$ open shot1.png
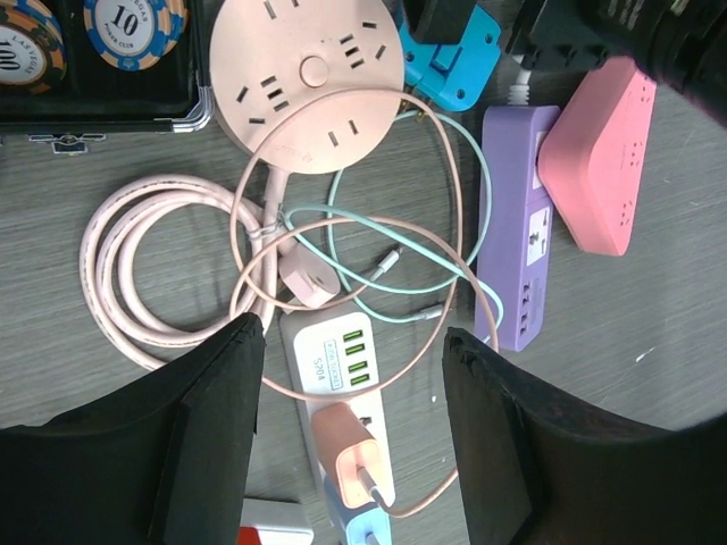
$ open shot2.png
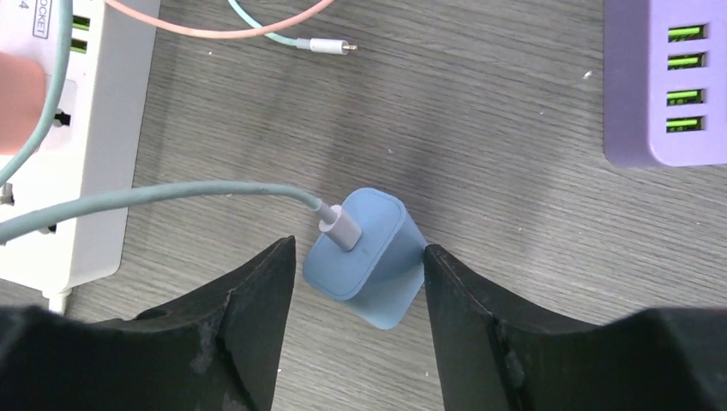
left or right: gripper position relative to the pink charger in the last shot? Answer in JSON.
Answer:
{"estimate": "right"}
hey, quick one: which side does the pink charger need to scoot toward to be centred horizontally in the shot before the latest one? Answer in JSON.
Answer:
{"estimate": "left"}
